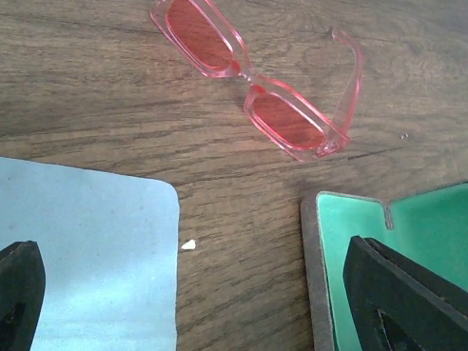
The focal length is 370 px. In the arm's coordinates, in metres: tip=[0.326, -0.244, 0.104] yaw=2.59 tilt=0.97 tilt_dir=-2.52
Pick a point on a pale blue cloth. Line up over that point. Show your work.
Pale blue cloth: pixel (105, 227)
Where the gripper would land: (96, 278)
Error right in the image ≈ 0.002 m
Error up in the image ≈ 0.023 m
Image right, in the arm's axes = (cos(yaw), sin(yaw)) = (cos(2.59), sin(2.59)) = (-0.852, 0.524)
Image up, in the arm's axes = (-sin(yaw), cos(yaw)) = (-0.524, -0.852)
Move = error right * image right + error up * image up = 0.002 * (-0.852, 0.524) + 0.023 * (-0.524, -0.852) = (-0.014, -0.019) m
Target = tip + move = (0.326, -0.244) + (-0.014, -0.019) = (0.312, -0.263) m
Length of the move = sqrt((-0.014)^2 + (-0.019)^2) = 0.024 m
Already lined up (within 0.02 m)? 0.024 >= 0.02, so no
